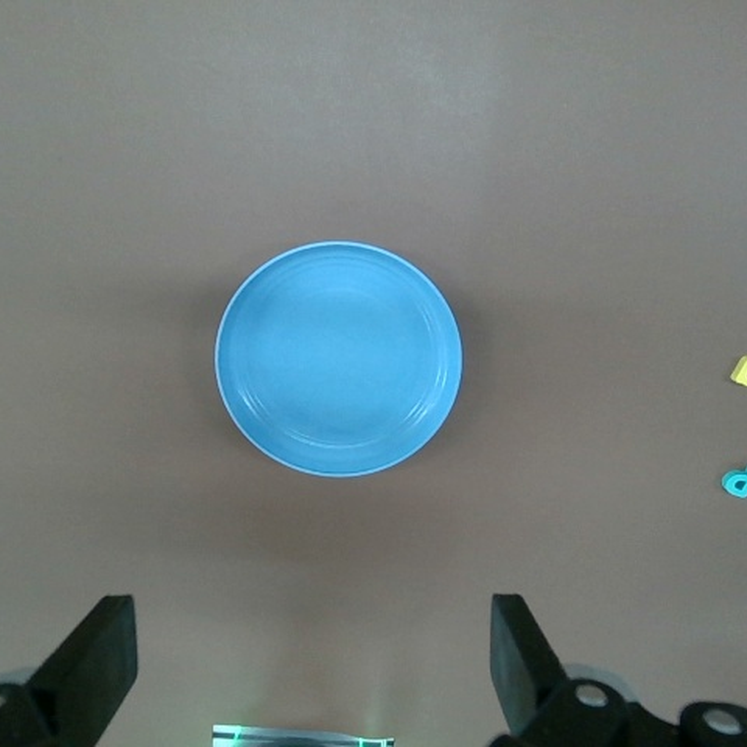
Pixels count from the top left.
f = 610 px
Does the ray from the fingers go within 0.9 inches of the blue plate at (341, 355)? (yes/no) No
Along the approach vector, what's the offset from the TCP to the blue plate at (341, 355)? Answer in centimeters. 34.3 centimeters
